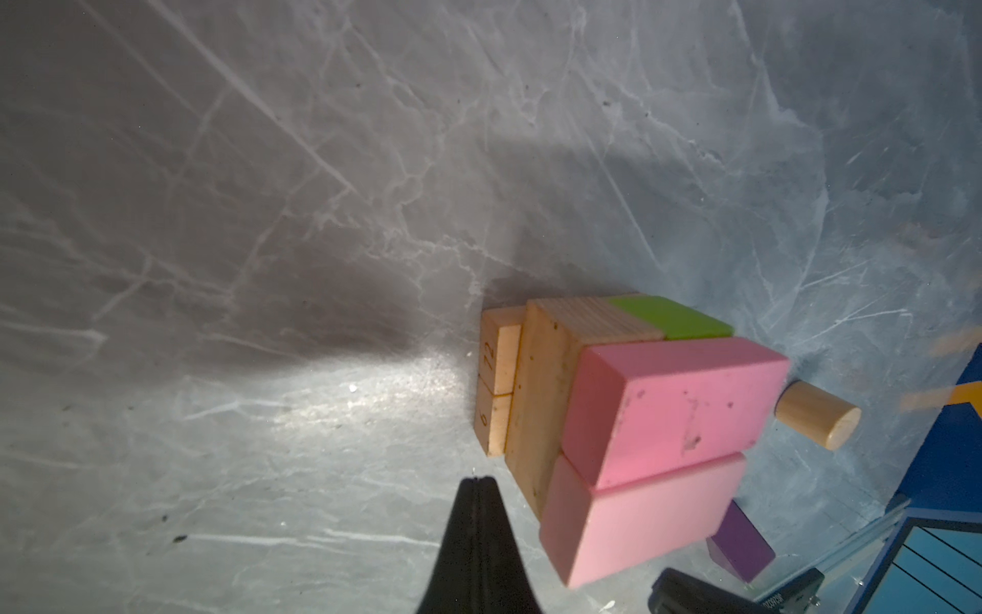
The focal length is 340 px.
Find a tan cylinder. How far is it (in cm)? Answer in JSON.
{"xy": [823, 416], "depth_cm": 21.0}
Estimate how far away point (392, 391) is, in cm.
12.0
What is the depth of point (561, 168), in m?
0.117
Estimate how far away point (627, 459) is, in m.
0.081
